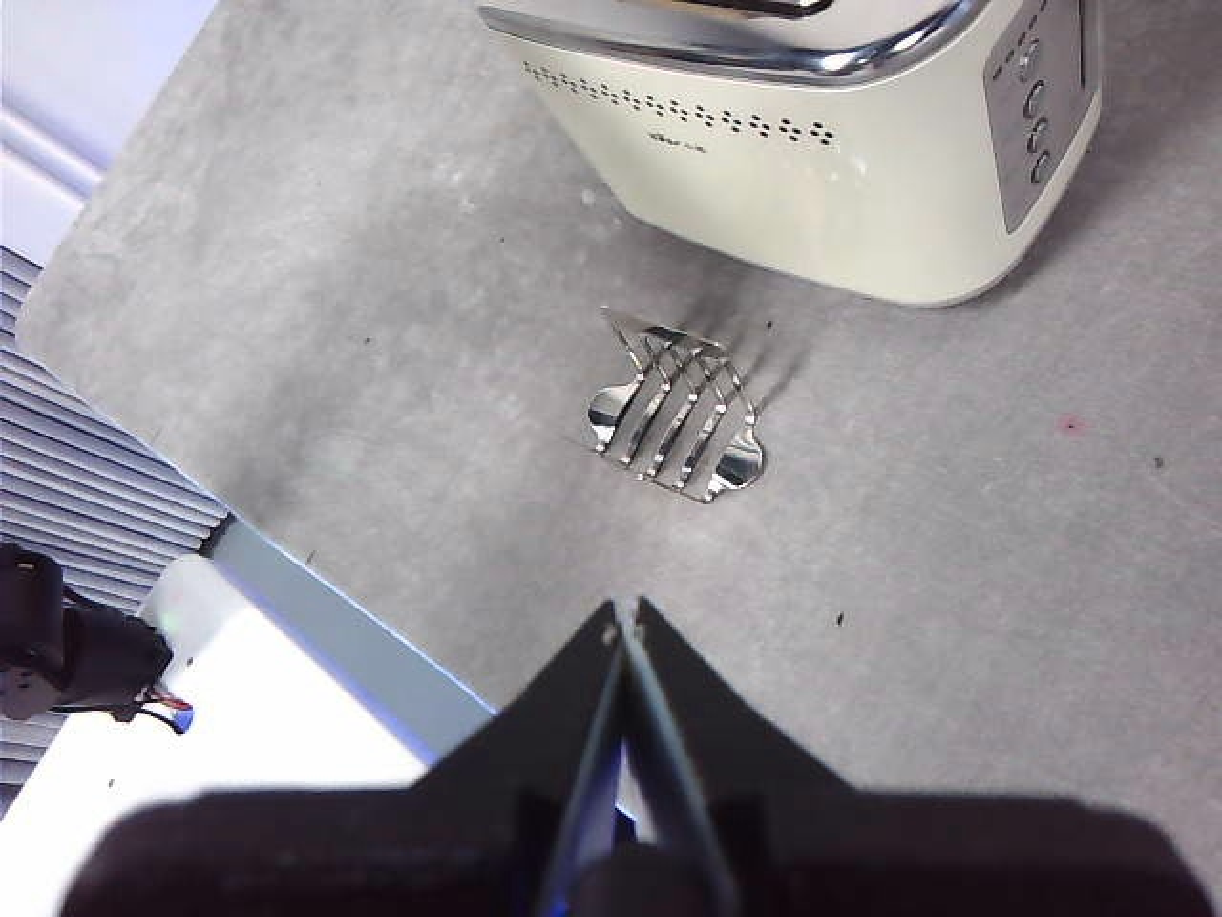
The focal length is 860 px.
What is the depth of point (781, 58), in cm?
29.5
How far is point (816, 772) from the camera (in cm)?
8.3
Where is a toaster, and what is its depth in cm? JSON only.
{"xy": [841, 172], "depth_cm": 33.5}
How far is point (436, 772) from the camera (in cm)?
8.2
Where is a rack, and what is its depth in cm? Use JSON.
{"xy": [673, 409], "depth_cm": 47.7}
